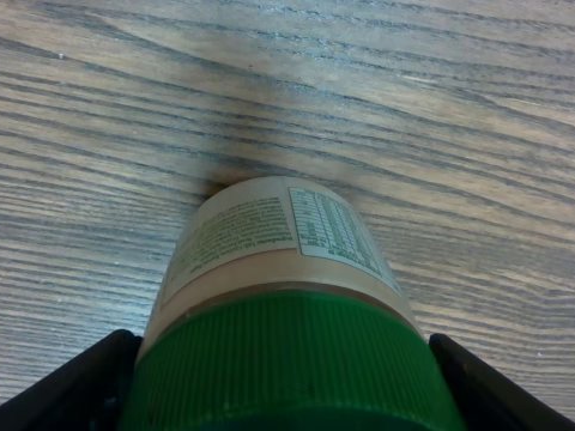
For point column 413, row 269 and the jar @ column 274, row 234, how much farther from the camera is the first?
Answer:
Point column 413, row 269 sits 7.1 cm further back.
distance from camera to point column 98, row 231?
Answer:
I'd estimate 14.5 cm.
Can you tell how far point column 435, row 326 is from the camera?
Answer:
The camera is 17.3 cm from point column 435, row 326.
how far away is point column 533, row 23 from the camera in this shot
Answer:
I'd estimate 14.0 cm.
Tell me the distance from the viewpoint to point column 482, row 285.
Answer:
16.9 cm from the camera.
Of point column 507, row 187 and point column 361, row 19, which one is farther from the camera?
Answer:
Point column 507, row 187.
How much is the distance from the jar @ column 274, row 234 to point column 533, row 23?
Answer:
approx 12.6 cm
